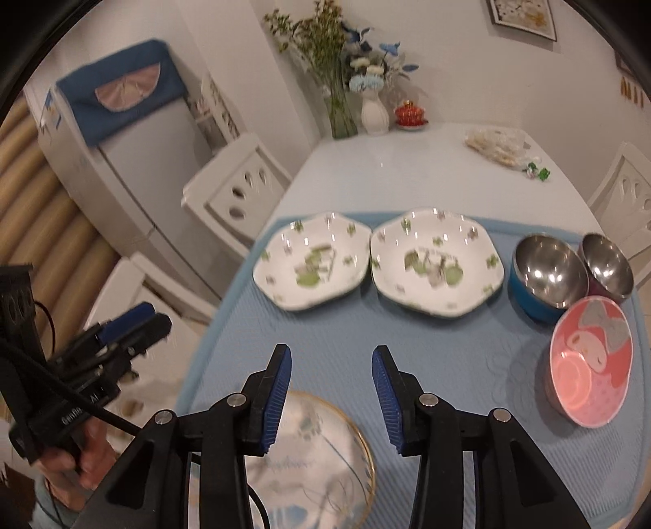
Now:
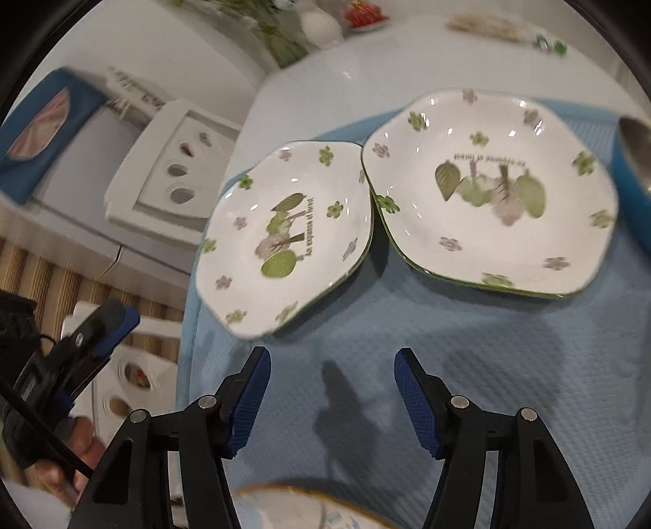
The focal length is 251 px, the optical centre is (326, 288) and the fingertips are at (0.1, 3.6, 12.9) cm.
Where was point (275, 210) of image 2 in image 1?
[312, 249]
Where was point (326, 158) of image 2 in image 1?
[351, 231]
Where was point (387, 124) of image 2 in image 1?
[390, 222]
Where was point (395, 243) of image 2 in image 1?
[374, 282]
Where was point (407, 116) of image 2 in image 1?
[401, 220]
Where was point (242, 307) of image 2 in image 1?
[282, 295]
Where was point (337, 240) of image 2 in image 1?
[345, 275]
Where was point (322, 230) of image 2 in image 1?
[338, 268]
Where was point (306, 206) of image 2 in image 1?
[331, 253]
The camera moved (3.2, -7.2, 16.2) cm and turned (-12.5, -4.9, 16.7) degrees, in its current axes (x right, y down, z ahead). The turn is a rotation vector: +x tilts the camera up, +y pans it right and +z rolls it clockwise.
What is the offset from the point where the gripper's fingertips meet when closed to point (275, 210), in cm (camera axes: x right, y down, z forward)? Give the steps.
In image 1: (312, 249)
Lens distortion: small
With the camera's turn undone = (312, 249) rotated by (12.5, 4.9, -16.7) degrees = (314, 194)
Parallax in x = 314 - 275 = 39 px
Pixels from centre = 314 - 326 = -12 px
Depth = (focal length * move right - pixels from centre * move ahead) / parallax = (251 * 3.2 - (-12) * 16.2) / 39 = (803.2 - (-194.4)) / 39 = 997.6 / 39 = 25.6 cm
Right of the camera ≈ -5.6 cm
Down from the camera ≈ -8.4 cm
From the fingertips = (right, down, depth) - fingertips = (-5.6, -8.4, 25.6) - (0.1, 3.6, 12.9) = (-5.7, -12.0, 12.7) cm
Between the fingers? no
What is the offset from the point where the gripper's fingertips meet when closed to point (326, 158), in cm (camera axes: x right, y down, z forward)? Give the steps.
In image 1: (351, 231)
Lens distortion: large, but it mostly cancels out here
With the camera's turn undone = (351, 231) rotated by (12.5, 4.9, -16.7) degrees = (348, 161)
Parallax in x = 348 - 326 = 22 px
Pixels from centre = 348 - 326 = 22 px
Depth = (focal length * move right - pixels from centre * move ahead) / parallax = (251 * 3.2 - 22 * 16.2) / 22 = (803.2 - 356.4) / 22 = 446.8 / 22 = 20.3 cm
Right of the camera ≈ 0.0 cm
Down from the camera ≈ -11.7 cm
From the fingertips = (right, down, depth) - fingertips = (0.0, -11.7, 20.3) - (0.1, 3.6, 12.9) = (-0.1, -15.3, 7.4) cm
Between the fingers? no
